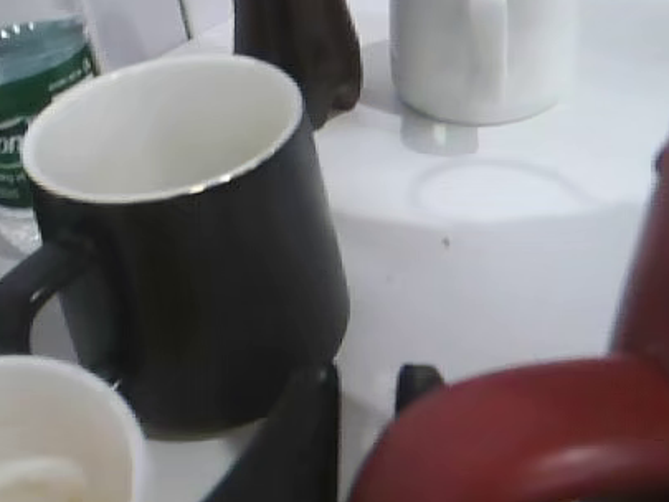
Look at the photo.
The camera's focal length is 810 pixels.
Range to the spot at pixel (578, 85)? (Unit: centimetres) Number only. 36.9
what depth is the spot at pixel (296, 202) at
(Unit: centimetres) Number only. 21.3
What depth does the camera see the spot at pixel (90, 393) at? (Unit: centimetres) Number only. 15.1
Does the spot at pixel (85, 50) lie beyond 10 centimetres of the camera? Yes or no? Yes.
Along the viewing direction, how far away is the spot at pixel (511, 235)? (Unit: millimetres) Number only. 294
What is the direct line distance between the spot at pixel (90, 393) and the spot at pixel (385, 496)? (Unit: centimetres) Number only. 9.1
